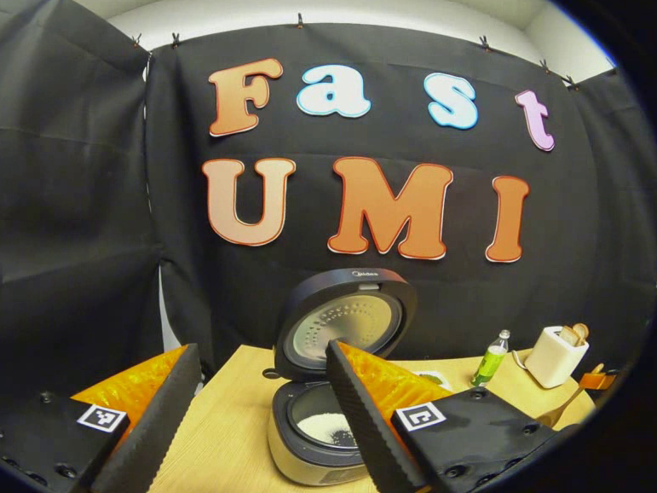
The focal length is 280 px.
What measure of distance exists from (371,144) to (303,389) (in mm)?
731

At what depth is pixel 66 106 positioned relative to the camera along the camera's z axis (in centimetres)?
37.9

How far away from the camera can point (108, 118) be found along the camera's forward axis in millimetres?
569

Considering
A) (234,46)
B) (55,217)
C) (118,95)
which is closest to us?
(55,217)

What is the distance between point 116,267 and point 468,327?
3.895ft

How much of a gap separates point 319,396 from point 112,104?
3.633ft

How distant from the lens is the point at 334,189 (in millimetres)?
785

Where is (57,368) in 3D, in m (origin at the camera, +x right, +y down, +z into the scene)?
(-0.681, 0.412, 0.380)

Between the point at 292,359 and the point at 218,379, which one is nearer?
the point at 292,359

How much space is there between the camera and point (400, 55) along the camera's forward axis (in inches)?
27.52

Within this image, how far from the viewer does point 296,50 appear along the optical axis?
71.4 centimetres

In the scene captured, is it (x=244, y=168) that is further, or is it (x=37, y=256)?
(x=244, y=168)

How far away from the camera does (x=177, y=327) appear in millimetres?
955

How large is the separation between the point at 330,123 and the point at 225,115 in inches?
14.04

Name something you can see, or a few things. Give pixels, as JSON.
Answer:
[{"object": "wooden table", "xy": [224, 449]}, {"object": "rice cooker", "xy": [301, 453]}, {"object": "spoon", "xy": [556, 414]}]

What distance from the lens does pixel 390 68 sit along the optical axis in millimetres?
711

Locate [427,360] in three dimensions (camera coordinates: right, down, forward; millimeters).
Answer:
(356, 428, 809)

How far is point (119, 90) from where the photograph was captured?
58.8 cm
